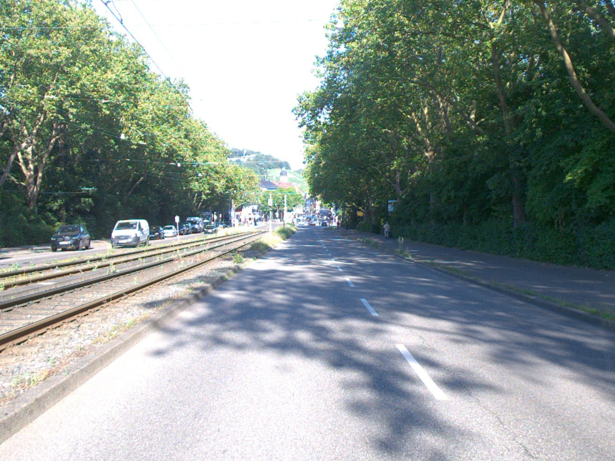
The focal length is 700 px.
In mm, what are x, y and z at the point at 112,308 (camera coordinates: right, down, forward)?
(-3530, 1355, 12750)

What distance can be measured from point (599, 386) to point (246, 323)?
5668 mm

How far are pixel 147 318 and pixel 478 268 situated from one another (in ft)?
54.9

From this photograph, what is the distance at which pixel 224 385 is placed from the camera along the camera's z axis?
22.7 ft

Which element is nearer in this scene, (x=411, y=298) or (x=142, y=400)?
(x=142, y=400)

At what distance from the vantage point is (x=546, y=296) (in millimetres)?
14534

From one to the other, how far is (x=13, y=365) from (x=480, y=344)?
19.2 feet

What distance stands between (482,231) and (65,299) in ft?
90.0

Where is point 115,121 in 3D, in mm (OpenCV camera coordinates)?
(-15443, -8372, 56367)

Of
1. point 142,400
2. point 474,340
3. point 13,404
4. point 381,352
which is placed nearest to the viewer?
point 13,404

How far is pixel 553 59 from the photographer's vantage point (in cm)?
2018

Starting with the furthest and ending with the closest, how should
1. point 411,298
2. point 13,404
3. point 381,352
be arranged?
point 411,298 > point 381,352 > point 13,404

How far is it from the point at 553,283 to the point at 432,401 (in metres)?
12.6

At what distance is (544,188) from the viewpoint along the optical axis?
26.5 m

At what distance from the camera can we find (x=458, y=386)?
6834 mm

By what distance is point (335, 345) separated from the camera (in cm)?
929

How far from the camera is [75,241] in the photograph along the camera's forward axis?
45.8 metres

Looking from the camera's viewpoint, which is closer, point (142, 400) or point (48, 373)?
point (142, 400)

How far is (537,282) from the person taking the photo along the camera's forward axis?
18054 millimetres

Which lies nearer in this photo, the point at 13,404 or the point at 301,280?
the point at 13,404

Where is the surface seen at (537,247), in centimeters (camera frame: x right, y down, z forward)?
(925, 66, 2809)

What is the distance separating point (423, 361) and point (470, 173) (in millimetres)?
28553

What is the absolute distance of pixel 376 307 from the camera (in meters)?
13.8
